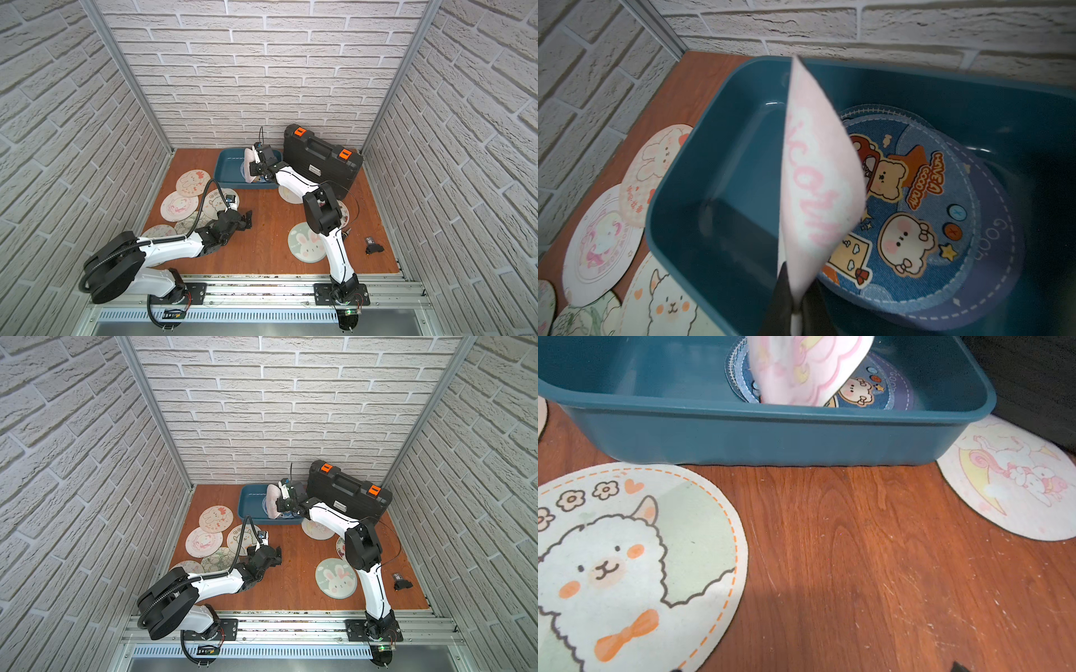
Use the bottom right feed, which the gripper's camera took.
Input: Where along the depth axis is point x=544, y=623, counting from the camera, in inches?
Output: Relative to the camera, point x=544, y=623 sits at a depth of 6.2 in.
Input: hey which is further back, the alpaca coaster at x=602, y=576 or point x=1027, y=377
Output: When the alpaca coaster at x=602, y=576 and point x=1027, y=377 are compared by camera distance, the farther is point x=1027, y=377.
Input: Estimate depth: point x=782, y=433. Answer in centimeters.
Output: The z-distance from the camera to point x=782, y=433 is 20.4 cm.
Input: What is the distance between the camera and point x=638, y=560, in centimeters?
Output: The distance from the camera to point x=638, y=560 is 18.5 cm.
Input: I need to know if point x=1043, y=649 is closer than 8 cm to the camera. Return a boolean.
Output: false
